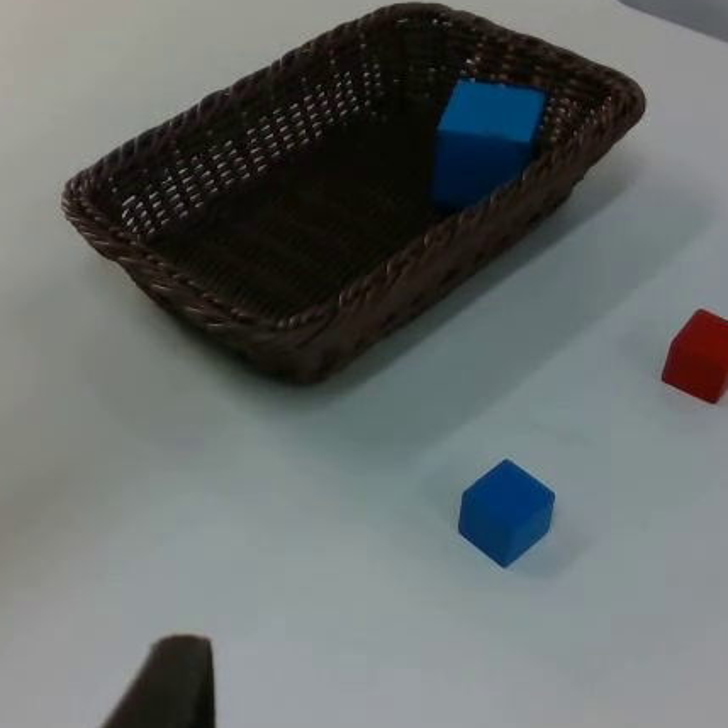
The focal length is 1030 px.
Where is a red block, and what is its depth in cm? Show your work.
Pixel: (706, 353)
Edges: (688, 392), (724, 320)
Size in pixels = √((724 − 688)² + (392 − 320)²) = 80 px
True size ≈ 4.0 cm
Distance = focal length × true size ÷ size in pixels = 1030 × 4.0 ÷ 80 = 51.5 cm
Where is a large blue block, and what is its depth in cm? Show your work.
Pixel: (489, 141)
Edges: (437, 139), (532, 156)
Size in pixels = √((532 − 437)² + (156 − 139)²) = 97 px
True size ≈ 5.4 cm
Distance = focal length × true size ÷ size in pixels = 1030 × 5.4 ÷ 97 = 57.3 cm
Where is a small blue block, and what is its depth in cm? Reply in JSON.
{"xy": [506, 511], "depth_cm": 45.8}
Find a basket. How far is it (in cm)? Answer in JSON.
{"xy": [226, 311], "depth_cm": 49.0}
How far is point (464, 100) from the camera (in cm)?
60.0
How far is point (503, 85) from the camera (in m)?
0.65
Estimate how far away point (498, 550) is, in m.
0.47
